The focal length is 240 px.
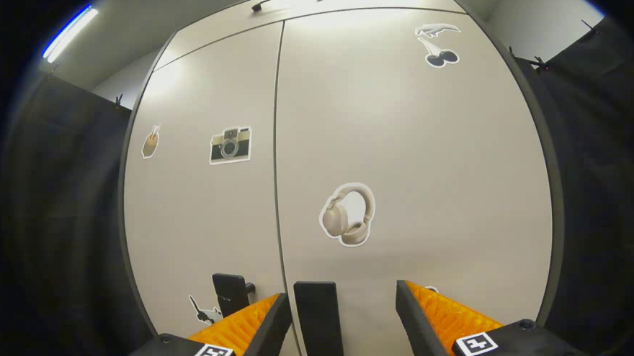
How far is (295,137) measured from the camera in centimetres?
20.9

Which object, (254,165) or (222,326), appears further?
(254,165)

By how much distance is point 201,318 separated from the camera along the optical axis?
203 mm

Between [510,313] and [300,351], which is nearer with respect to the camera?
[510,313]

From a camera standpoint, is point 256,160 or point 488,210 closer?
point 488,210

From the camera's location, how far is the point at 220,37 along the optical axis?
0.29 m

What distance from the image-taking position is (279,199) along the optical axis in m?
0.20

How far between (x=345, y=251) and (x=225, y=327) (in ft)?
0.39

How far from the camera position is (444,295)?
14.8 centimetres

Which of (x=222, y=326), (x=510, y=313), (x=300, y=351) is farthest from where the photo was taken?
(x=300, y=351)

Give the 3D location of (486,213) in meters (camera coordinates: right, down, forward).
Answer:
(0.139, 0.032, 0.151)

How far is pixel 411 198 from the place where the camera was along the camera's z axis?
0.17 meters

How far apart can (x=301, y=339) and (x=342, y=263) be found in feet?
0.36

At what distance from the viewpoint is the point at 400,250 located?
167mm

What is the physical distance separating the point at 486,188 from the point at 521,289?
121mm

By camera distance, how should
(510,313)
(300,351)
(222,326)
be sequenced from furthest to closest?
(300,351) → (510,313) → (222,326)

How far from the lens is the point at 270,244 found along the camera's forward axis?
0.20 metres

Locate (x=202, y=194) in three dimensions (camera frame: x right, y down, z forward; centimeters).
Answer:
(-12.2, 1.8, 22.2)

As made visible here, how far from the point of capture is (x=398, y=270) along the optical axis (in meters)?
0.16

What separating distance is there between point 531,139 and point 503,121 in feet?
0.12

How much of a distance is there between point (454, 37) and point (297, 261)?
328 mm

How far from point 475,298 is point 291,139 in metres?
0.23

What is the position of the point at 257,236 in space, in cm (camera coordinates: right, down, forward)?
(-5.5, 6.0, 20.0)
